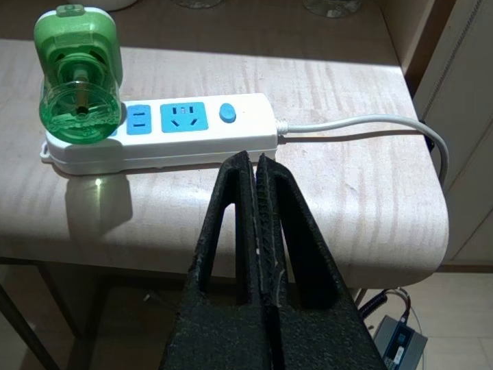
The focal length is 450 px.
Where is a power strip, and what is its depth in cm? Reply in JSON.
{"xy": [182, 131], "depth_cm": 31.0}
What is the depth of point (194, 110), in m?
0.32
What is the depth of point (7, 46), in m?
0.44
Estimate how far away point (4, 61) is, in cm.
42.2
